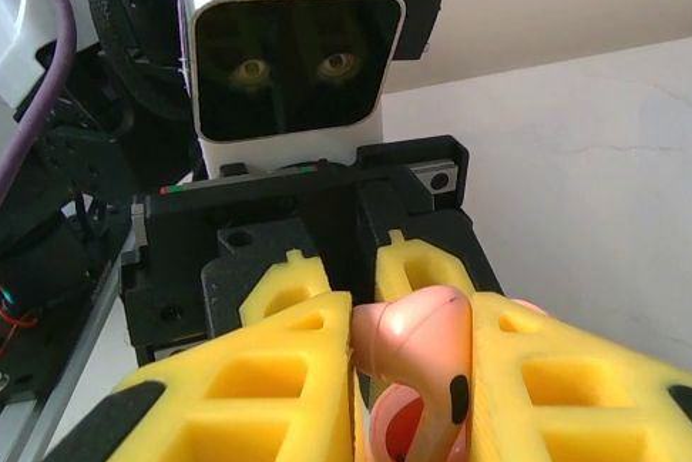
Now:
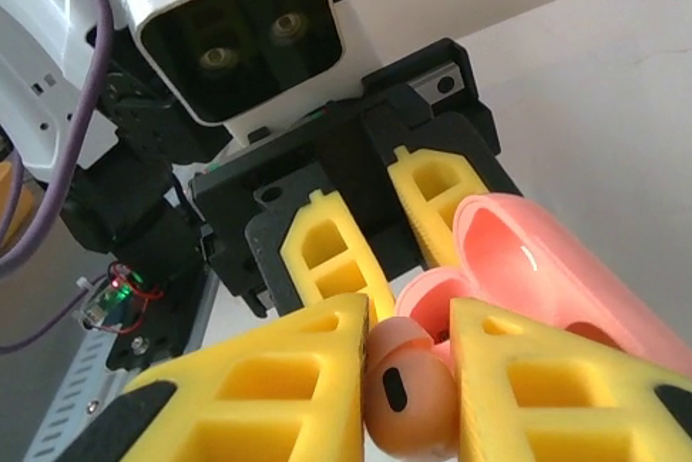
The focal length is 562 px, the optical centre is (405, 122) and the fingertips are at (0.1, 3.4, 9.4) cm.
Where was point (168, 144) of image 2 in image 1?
[104, 181]
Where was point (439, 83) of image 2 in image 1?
[434, 177]
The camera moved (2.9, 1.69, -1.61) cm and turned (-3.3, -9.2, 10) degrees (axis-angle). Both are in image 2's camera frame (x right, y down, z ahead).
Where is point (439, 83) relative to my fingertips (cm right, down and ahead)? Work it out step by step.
Same point in image 1: (434, 177)
Lens distortion: small
Corrected for the turn = (434, 177) rotated by (3.3, 9.2, -10) degrees = (532, 131)
Shift in x = 532 − 439 = 93 px
Pixels from centre = 532 − 405 = 127 px
Depth = (focal length × move right − pixels from centre × move ahead) / shift = (562 × 2.9 − 127 × (-1.61)) / 93 = (1629.8 − (-204.47)) / 93 = 1834.27 / 93 = 19.7 cm
Right of the camera = (x − centre x) × depth / focal length = (439 − 405) × 19.7 / 562 = 1.2 cm
Down from the camera = (y − centre y) × depth / focal length = (83 − 122) × 19.7 / 562 = -1.4 cm
From the fingertips = (right, down, depth) − fingertips = (1.2, -1.4, 19.7) − (0.1, 3.4, 9.4) = (1.1, -4.8, 10.3) cm
Between the fingers? no
